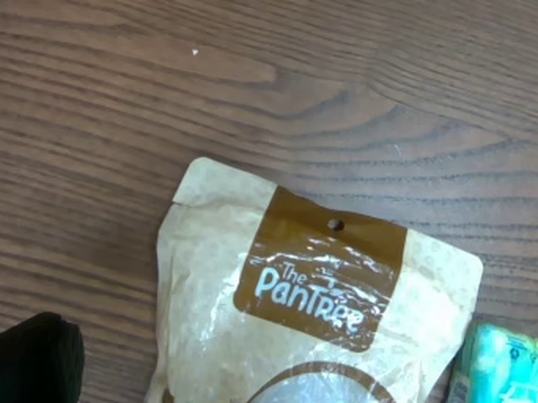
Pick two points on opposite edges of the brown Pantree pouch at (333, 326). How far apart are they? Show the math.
True size ~ 14.1 cm
Endpoints: (158, 300), (460, 345)
Size in the image = sqrt((460 - 158)**2 + (345 - 300)**2) = 305 px
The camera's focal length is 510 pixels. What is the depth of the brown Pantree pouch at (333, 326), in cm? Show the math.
Distance from the camera = focal length * true size / size in the image = 510 * 14.1 / 305 = 23.6 cm
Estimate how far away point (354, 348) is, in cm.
23.2
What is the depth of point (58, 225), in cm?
24.8
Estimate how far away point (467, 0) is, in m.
0.29
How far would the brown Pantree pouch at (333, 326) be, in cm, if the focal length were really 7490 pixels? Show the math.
Distance from the camera = focal length * true size / size in the image = 7490 * 14.1 / 305 = 346.3 cm
